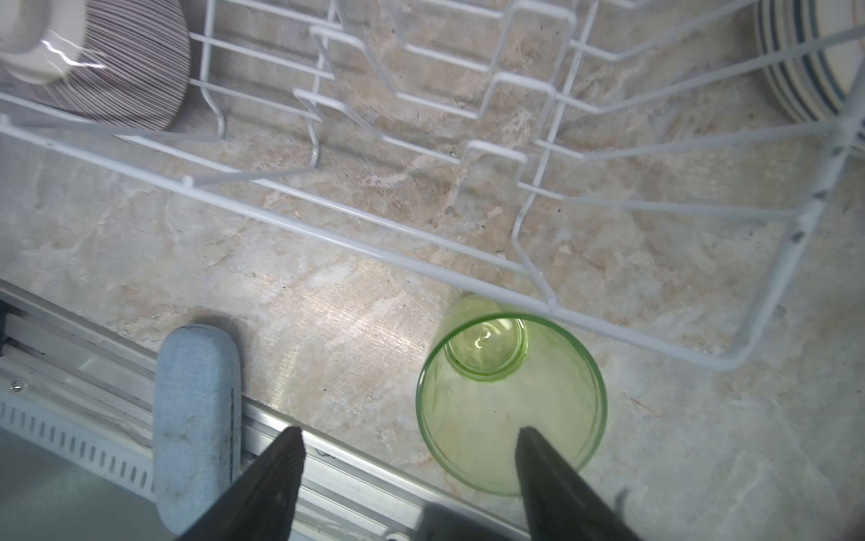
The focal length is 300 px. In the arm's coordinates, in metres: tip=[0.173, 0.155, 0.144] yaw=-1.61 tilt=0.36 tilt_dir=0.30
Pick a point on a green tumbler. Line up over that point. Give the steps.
Green tumbler: pixel (509, 374)
Where the gripper would land: (428, 317)
Error right in the picture ~ 0.059 m
Error up in the picture ~ -0.037 m
Picture right, in the arm's axes = (cos(yaw), sin(yaw)) = (cos(-1.61), sin(-1.61)) = (-0.039, -0.999)
Picture up, in the arm's axes = (-sin(yaw), cos(yaw)) = (0.999, -0.039)
Move = error right * picture right + error up * picture up = 0.059 * (-0.039, -0.999) + (-0.037) * (0.999, -0.039) = (-0.039, -0.057) m
New position = tip + move = (0.173, 0.155) + (-0.039, -0.057) = (0.134, 0.098) m
Length of the move = sqrt((-0.039)**2 + (-0.057)**2) = 0.069 m
Lined up before the move (within 0.02 m)? 0.069 >= 0.02, so no
